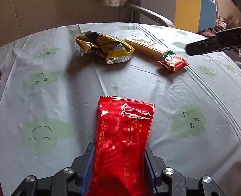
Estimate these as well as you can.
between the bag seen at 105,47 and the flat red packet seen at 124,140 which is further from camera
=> the bag
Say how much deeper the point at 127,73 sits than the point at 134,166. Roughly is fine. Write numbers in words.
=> eleven centimetres
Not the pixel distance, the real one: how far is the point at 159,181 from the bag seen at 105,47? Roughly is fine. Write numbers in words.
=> twenty centimetres
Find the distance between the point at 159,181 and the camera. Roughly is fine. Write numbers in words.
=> seven centimetres
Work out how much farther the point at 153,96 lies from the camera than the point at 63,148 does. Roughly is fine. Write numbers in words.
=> six centimetres
